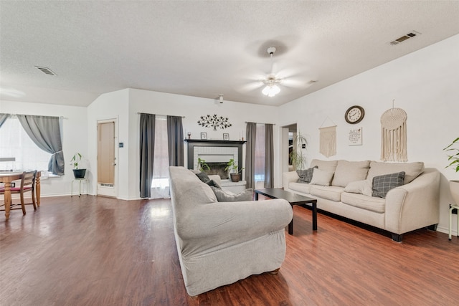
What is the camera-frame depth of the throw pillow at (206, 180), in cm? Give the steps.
Edges: (199, 172), (219, 188)
Physical size across the view ~ 34.2 cm
Size in pixels = sqrt((219 - 199)**2 + (188 - 172)**2) = 26 px
Focal length ~ 190 px
Distance from the camera = focal length * physical size / size in pixels = 190 * 34.2 / 26 = 249.9 cm
